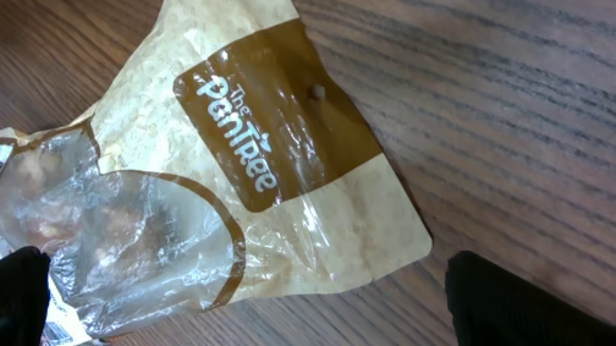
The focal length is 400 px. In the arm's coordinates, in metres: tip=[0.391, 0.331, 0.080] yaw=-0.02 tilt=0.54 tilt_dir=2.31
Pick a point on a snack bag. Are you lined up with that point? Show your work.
Snack bag: at (210, 197)
Spot straight below the gripper: (324, 203)
Gap right in the picture ≈ -0.049 m
Gap up in the picture ≈ -0.001 m
Picture right, in the arm's axes = (cos(yaw), sin(yaw)) = (cos(-0.02), sin(-0.02)) = (1.000, -0.020)
Picture up, in the arm's axes = (-sin(yaw), cos(yaw)) = (0.020, 1.000)
Move = gap right × picture right + gap up × picture up = -0.049 × (1.000, -0.020) + (-0.001) × (0.020, 1.000) = (-0.049, 0.000) m
Goal = tip + move = (0.391, 0.331) + (-0.049, 0.000) = (0.342, 0.331) m
Distance to move = √((-0.049)² + 0.000²) = 0.049 m
Lined up (within 0.02 m)? 0.049 ≥ 0.02, so no
